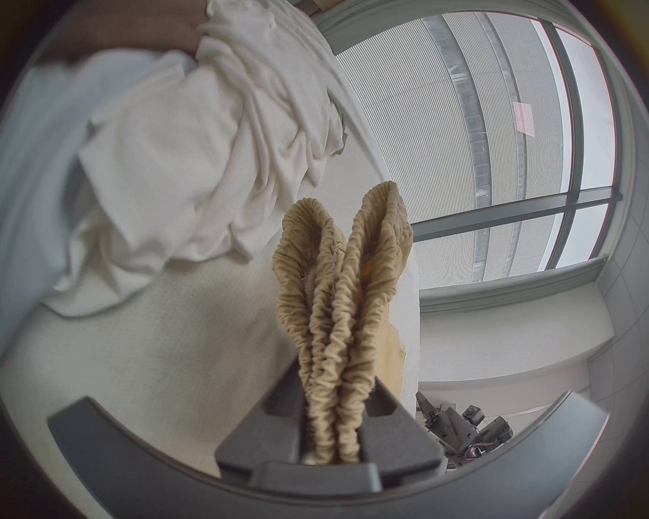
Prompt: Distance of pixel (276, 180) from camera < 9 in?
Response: Yes.

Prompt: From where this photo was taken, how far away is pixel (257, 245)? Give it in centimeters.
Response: Along the camera's viewing axis, pixel (257, 245) is 10.9 cm out.

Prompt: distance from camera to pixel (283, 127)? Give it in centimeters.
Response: The range from the camera to pixel (283, 127) is 9.1 cm.

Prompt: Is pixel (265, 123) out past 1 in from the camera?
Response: Yes.

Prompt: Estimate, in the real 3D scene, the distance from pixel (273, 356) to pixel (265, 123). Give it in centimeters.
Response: Between pixel (273, 356) and pixel (265, 123), the distance is 14.5 cm.

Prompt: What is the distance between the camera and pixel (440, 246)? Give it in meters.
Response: The estimated depth of pixel (440, 246) from the camera is 1.271 m.

